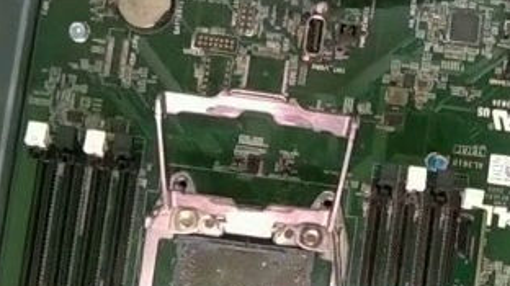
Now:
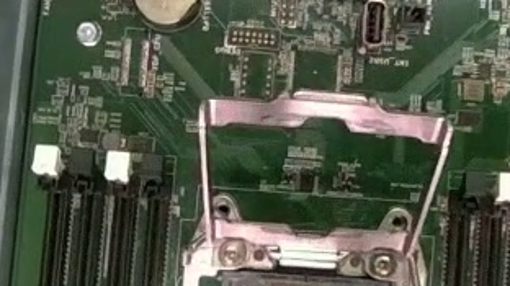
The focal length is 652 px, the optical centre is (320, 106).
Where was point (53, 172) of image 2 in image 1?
[42, 144]
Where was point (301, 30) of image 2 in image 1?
[256, 38]
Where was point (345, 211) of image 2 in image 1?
[283, 191]
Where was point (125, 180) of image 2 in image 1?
[100, 154]
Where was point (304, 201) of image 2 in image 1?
[250, 181]
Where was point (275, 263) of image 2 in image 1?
[221, 231]
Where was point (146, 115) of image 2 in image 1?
[122, 102]
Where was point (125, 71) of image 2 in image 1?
[107, 64]
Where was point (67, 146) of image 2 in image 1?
[55, 124]
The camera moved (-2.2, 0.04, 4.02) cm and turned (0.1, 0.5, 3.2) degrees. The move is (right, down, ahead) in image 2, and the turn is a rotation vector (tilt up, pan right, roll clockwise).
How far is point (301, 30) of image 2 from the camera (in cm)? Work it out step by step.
Match in image 1: (256, 38)
Lens distortion: small
Without the rotation = (256, 38) rotated by (-0.1, -0.5, -3.2) degrees = (247, 43)
Parallax in x = 247 − 301 = -54 px
Pixels from centre = 247 − 320 = -73 px
Depth = (focal length × move right − pixels from centre × move ahead) ÷ parallax = (652 × (-2.2) − (-73) × 4.02) ÷ (-54) = (-1434.4 − (-293.46)) ÷ (-54) = -1140.94 ÷ (-54) = 21.1 cm
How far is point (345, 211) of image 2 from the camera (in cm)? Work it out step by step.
Match in image 1: (283, 191)
Lens distortion: small
Without the rotation = (283, 191) rotated by (-0.1, -0.5, -3.2) degrees = (282, 194)
Parallax in x = 282 − 345 = -63 px
Pixels from centre = 282 − 320 = -38 px
Depth = (focal length × move right − pixels from centre × move ahead) ÷ parallax = (652 × (-2.2) − (-38) × 4.02) ÷ (-63) = (-1434.4 − (-152.76)) ÷ (-63) = -1281.64 ÷ (-63) = 20.3 cm
